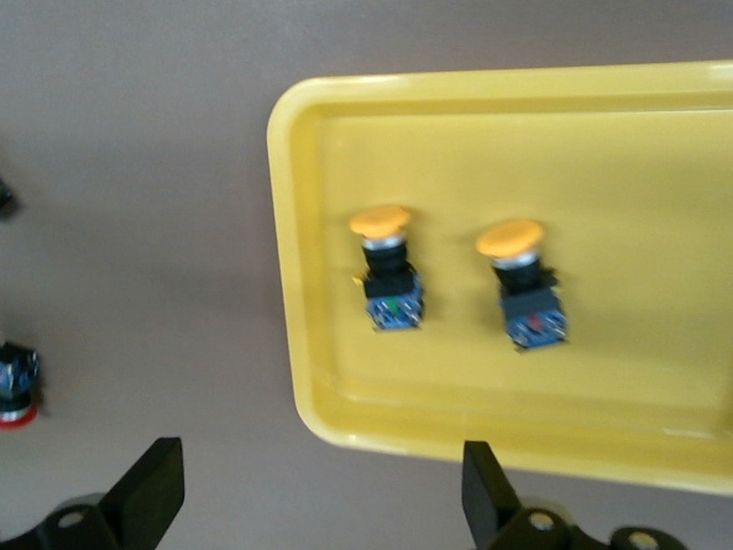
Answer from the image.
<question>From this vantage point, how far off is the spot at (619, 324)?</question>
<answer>About 12.5 inches</answer>
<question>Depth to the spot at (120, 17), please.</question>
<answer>About 12.3 inches</answer>
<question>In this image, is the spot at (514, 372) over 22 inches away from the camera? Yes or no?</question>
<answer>No</answer>
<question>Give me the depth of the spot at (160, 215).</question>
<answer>About 14.2 inches</answer>
